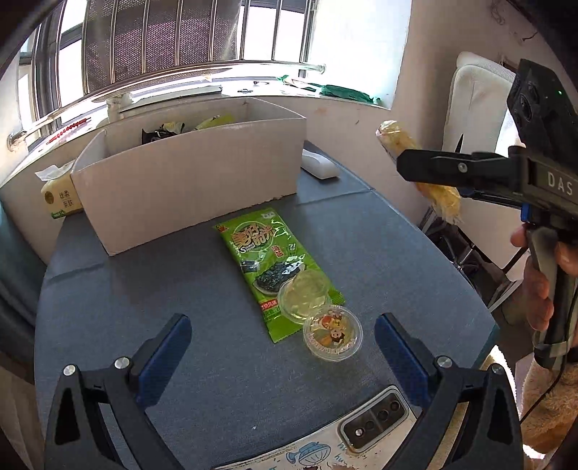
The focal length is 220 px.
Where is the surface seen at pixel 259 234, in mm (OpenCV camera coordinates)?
(-27, -17, 238)

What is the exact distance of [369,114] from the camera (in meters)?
0.538

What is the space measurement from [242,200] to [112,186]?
0.541ft

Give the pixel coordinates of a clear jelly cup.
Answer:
(305,296)

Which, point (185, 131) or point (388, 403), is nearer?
point (388, 403)

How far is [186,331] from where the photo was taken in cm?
9.8

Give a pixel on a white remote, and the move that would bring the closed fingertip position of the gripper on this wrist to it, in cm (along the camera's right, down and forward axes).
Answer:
(320, 166), offset (6.2, -17.9, 23.2)

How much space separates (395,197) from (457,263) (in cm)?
55.4

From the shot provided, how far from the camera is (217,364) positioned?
0.516 ft

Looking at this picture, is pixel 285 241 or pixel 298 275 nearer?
pixel 298 275

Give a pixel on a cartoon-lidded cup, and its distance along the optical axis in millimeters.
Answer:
[332,332], 156 millimeters

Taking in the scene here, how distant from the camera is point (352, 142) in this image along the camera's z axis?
59.1 cm

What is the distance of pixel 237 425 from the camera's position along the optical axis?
0.409ft

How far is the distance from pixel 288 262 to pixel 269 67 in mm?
928

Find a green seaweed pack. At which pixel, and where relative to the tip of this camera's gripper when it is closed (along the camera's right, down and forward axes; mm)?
[267, 253], offset (-17, -32, 92)

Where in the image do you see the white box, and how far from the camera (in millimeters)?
[188,169], 210 millimeters

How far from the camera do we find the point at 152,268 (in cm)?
21.2

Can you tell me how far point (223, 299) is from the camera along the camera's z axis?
20.0 centimetres

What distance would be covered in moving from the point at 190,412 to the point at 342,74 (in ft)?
3.371

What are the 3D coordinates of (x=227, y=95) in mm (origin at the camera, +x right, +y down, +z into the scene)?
(-123, -334, 385)

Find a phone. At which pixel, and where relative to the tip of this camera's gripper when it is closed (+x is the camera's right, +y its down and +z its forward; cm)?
(361, 434), offset (5.7, 10.2, -1.5)

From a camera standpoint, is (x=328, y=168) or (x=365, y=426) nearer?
(x=365, y=426)

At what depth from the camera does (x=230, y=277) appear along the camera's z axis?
21.8 cm
